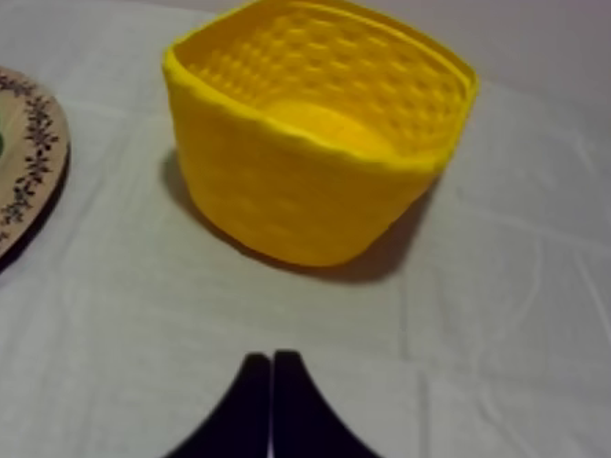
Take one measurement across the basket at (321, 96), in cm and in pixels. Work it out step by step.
Physical size ≈ 16.2 cm
Opposite edges: (163, 70), (434, 179)
Size in pixels = √((434 − 163)² + (179 − 70)²) = 292 px
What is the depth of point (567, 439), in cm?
29.2
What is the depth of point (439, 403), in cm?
29.6
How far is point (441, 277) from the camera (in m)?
0.367
